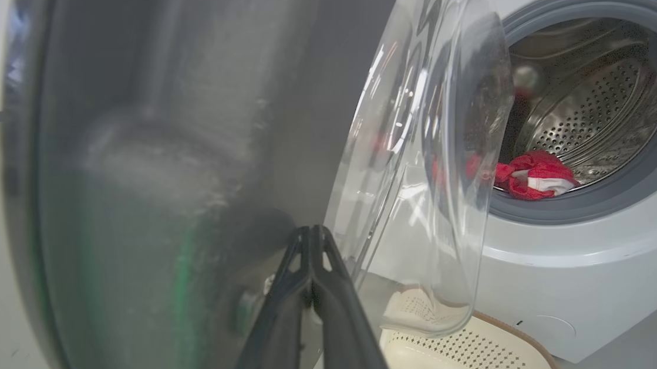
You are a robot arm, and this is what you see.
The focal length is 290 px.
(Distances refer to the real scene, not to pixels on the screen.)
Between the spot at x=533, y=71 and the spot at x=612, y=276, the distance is 18 in.
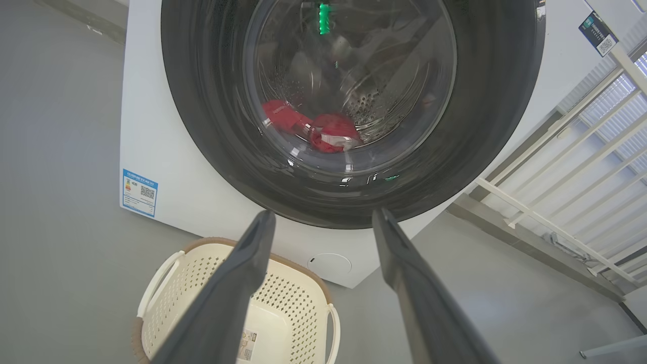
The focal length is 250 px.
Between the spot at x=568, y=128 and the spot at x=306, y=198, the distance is 58 in.
